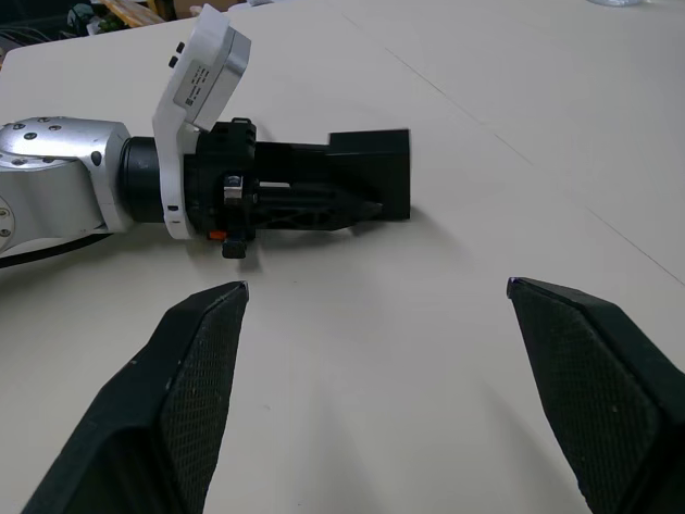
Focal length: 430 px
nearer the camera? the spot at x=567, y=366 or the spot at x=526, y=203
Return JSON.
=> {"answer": "spot at x=567, y=366"}
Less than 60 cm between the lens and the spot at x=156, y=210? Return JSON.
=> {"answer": true}
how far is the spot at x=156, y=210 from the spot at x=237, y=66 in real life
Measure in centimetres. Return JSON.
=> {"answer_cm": 9.1}
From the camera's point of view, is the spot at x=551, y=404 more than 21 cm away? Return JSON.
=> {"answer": false}
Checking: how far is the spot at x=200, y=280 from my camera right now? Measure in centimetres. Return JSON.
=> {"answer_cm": 24.1}
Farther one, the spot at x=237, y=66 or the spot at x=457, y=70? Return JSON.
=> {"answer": "spot at x=457, y=70"}
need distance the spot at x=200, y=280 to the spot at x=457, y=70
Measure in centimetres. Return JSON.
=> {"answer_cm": 33.5}
